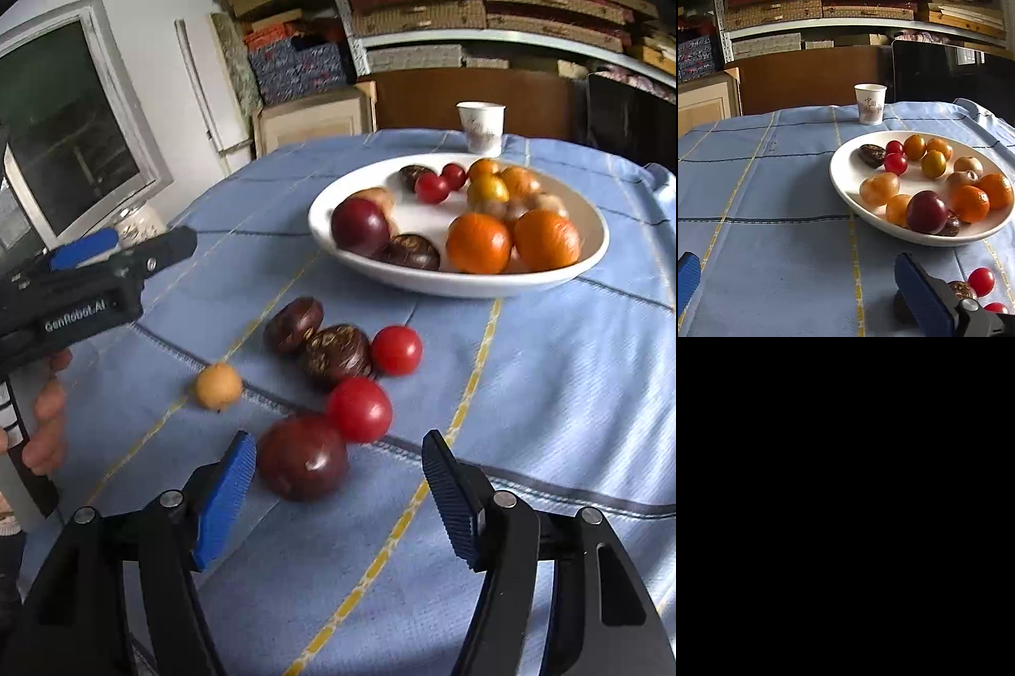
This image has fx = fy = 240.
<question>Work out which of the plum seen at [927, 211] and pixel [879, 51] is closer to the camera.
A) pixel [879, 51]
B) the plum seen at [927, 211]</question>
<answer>B</answer>
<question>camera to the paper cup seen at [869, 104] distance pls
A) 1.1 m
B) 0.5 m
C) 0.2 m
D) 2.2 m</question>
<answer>B</answer>
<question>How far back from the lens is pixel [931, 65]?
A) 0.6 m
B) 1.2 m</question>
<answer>B</answer>
